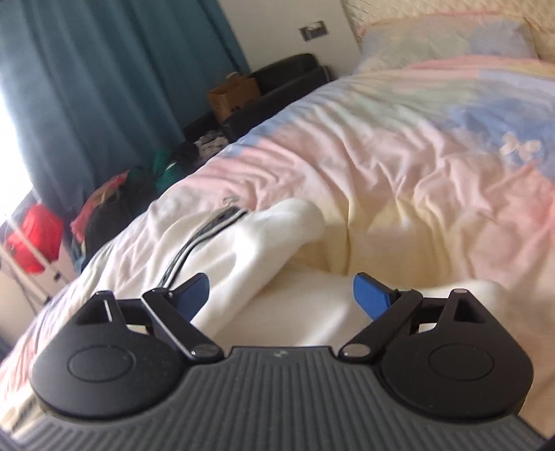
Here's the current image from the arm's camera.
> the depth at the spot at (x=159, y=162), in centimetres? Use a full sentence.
The distance from the camera to the spot at (x=159, y=162) is 105.8 cm.
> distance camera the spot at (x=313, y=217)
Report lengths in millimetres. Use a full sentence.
The spot at (x=313, y=217) is at a depth of 217 mm.
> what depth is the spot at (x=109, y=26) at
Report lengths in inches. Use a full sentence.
The spot at (x=109, y=26) lies at roughly 37.5 in from the camera.
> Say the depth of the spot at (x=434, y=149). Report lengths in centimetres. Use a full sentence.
In this image, the depth of the spot at (x=434, y=149) is roughly 29.8 cm.
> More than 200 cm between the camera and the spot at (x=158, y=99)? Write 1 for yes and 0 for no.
0
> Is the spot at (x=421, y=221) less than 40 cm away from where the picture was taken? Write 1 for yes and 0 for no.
1
